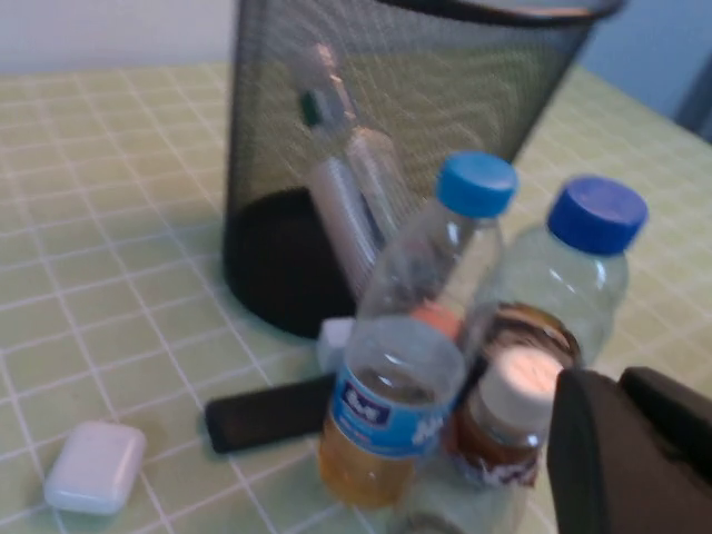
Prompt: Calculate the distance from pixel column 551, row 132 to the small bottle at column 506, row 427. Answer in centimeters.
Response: approximately 50.4 cm

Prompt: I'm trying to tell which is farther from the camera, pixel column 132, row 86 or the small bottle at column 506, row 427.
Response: pixel column 132, row 86

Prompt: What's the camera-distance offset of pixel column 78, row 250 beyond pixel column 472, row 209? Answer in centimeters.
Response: approximately 24.4 cm

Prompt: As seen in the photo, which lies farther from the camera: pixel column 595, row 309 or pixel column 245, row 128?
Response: pixel column 245, row 128

